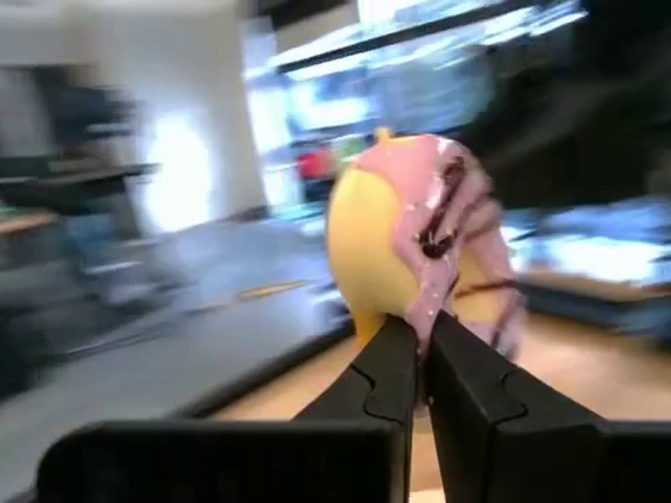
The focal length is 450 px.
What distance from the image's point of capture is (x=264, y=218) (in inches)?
198.29

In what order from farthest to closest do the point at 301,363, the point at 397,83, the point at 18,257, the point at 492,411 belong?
the point at 397,83 > the point at 18,257 > the point at 301,363 > the point at 492,411

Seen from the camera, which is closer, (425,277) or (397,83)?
(425,277)

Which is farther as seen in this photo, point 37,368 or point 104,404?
point 37,368

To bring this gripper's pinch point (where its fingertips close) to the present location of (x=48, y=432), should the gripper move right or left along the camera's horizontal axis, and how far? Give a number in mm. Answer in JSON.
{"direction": "left", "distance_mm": 1213}

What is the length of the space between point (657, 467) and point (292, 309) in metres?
3.03

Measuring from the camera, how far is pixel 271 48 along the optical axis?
4679 mm

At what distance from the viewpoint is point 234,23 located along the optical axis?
4.68 m

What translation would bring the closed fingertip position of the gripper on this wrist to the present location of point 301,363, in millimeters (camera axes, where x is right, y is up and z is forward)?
(-64, -128, 493)

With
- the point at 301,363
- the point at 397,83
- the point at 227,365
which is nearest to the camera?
the point at 301,363

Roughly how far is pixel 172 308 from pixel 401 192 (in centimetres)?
340.0

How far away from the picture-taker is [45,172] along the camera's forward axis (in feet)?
10.31

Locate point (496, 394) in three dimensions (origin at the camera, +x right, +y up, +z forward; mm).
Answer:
(24, -21, 64)

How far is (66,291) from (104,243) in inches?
17.49

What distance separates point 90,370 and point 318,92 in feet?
10.17

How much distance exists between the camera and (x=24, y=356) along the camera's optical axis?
2342 mm

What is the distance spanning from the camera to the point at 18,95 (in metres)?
3.28

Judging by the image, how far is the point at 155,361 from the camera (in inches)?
98.39

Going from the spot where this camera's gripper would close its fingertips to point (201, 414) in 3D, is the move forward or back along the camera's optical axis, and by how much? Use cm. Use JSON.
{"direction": "forward", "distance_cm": 40.8}

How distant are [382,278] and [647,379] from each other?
494 mm

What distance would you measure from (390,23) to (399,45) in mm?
194

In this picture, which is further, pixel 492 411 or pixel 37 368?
pixel 37 368

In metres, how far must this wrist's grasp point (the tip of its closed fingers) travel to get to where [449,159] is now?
0.04

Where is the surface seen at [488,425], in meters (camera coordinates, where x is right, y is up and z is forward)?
(0.021, -0.023, 0.058)

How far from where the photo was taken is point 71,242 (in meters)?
2.96

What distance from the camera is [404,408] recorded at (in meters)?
0.06

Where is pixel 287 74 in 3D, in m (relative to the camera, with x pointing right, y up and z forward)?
(-0.468, 1.761, 4.582)
